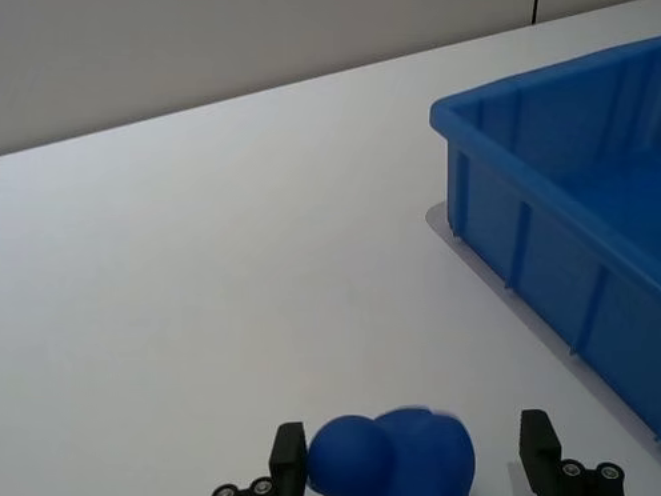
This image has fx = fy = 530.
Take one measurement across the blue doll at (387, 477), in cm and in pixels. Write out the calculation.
Physical size ≈ 5.2 cm
Endpoints: (310, 485), (473, 469)
Size in pixels = √((473 - 310)² + (485 - 469)²) = 164 px
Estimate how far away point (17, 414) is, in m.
0.209
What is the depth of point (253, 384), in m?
0.219
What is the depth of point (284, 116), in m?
0.385
